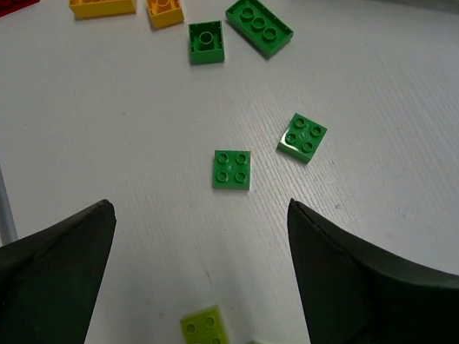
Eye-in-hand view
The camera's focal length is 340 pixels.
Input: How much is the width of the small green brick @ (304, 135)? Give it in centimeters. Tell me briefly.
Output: Around 3.1 centimetres, I'd say.
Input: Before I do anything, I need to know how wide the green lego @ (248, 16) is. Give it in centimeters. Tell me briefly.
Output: 3.5 centimetres
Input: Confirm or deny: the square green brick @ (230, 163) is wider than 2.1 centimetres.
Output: Yes
